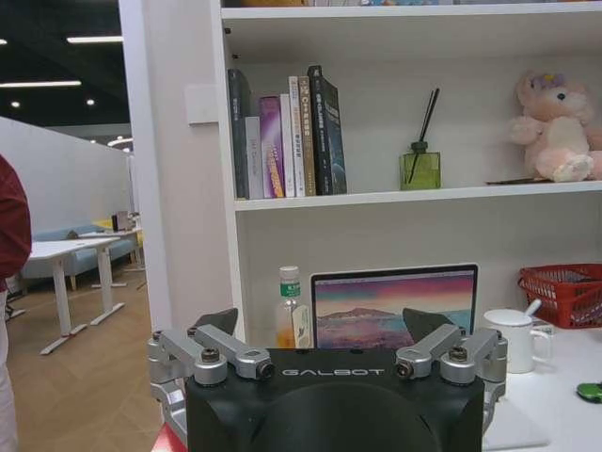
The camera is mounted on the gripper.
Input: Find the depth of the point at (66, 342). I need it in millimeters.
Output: 2920
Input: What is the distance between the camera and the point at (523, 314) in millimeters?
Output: 706
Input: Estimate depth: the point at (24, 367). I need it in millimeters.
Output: 2511
